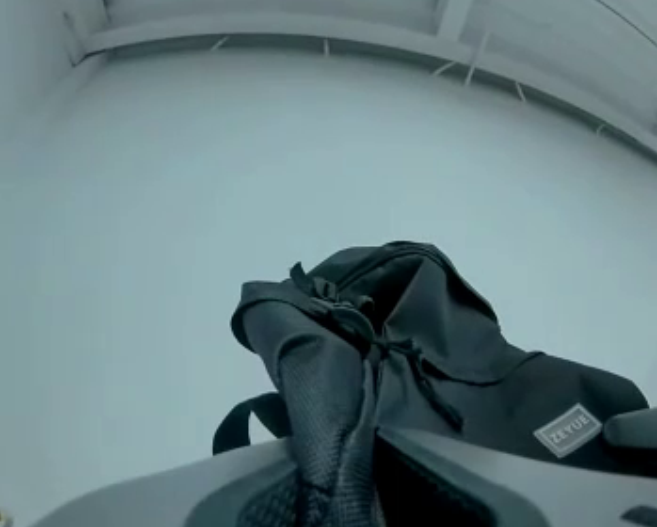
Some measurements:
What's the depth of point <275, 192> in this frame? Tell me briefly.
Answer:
From the viewpoint of this photo, point <275, 192> is 32.1 in away.
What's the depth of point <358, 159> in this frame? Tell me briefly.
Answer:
From the viewpoint of this photo, point <358, 159> is 36.0 in away.
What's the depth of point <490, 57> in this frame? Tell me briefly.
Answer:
From the viewpoint of this photo, point <490, 57> is 44.4 in away.
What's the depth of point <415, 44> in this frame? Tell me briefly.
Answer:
From the viewpoint of this photo, point <415, 44> is 45.3 in away.
